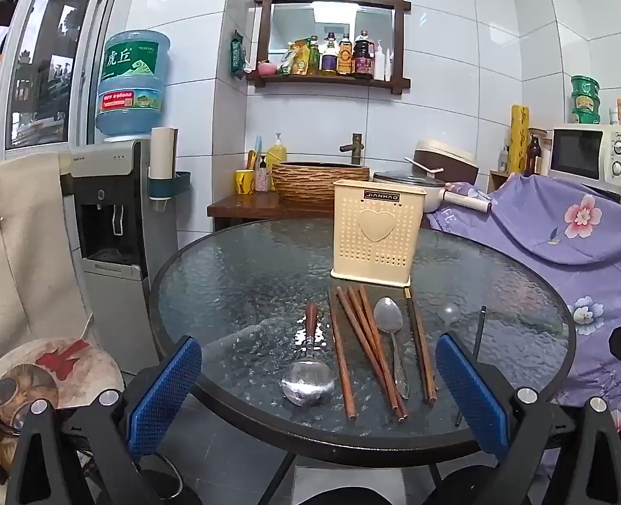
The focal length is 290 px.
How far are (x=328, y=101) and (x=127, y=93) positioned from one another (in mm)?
909

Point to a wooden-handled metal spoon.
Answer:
(308, 374)

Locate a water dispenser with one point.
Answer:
(119, 227)

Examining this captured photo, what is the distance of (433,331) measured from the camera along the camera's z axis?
1.129 feet

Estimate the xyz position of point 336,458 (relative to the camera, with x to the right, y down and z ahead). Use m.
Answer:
(0.019, 0.162, 0.189)

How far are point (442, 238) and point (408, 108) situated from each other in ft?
2.76

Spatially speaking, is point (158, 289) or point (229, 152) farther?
point (229, 152)

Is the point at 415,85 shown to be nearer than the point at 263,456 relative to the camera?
No

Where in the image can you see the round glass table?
(234,278)

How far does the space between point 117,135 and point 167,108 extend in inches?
9.52

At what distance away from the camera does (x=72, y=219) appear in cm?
80.8

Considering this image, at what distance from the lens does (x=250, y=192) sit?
4.206ft

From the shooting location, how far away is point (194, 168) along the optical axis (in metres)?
1.02

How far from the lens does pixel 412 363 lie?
0.29 m

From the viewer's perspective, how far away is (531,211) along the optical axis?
2.894ft

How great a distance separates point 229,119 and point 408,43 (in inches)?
37.85

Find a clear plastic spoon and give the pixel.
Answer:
(448,312)

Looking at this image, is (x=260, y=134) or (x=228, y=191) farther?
(x=260, y=134)

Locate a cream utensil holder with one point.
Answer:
[375, 232]

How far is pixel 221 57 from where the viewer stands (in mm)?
903

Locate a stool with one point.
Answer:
(52, 374)

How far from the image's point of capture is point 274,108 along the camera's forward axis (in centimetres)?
130.2

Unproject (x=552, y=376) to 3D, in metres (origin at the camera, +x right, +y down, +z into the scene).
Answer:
(0.283, 0.147, 0.233)
